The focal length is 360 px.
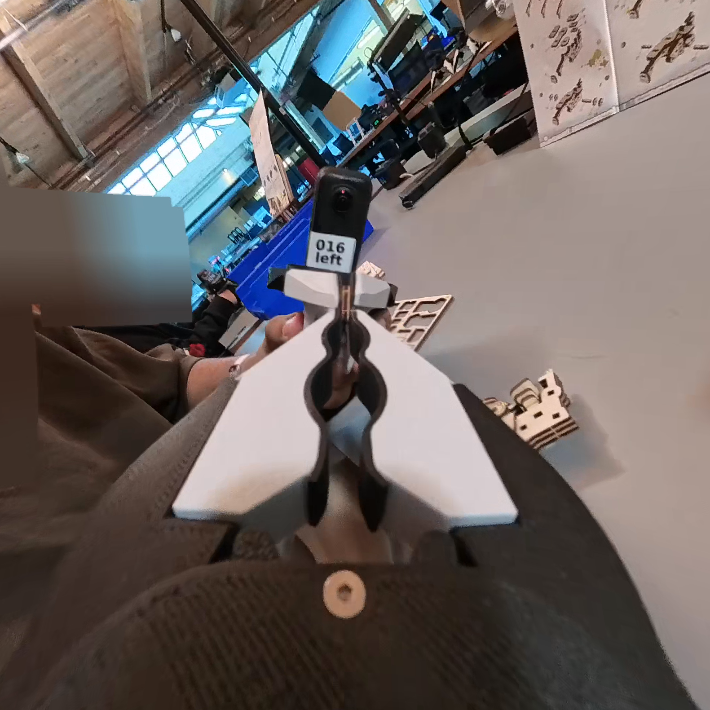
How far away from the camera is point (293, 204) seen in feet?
4.018

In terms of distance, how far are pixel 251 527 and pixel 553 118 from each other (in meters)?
0.520

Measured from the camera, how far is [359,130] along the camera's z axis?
2904 millimetres

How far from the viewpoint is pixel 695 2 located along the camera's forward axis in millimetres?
286

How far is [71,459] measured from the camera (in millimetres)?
258

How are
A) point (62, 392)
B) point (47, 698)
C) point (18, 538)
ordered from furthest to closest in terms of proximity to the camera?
1. point (62, 392)
2. point (18, 538)
3. point (47, 698)

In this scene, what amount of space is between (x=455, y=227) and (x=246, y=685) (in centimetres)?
47.2

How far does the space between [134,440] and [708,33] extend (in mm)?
585

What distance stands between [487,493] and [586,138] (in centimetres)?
44.2

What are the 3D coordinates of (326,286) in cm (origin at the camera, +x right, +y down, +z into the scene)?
(-1.4, -3.3, 16.9)

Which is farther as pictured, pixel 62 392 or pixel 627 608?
pixel 62 392

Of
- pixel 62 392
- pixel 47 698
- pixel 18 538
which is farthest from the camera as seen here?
pixel 62 392

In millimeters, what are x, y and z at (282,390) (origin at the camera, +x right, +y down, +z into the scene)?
(-19, 9, 92)

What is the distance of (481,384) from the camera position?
23.9 cm

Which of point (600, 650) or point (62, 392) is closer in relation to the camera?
point (600, 650)

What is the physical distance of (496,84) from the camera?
77.19 inches

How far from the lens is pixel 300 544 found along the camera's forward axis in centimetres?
27.1

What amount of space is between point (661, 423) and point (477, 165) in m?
0.525

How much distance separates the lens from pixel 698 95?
0.943 ft

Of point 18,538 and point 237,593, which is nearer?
point 237,593

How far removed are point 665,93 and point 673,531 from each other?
1.275 feet

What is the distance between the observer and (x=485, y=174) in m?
0.508

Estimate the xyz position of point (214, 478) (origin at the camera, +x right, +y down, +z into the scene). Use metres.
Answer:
(-0.027, 0.023, 0.070)
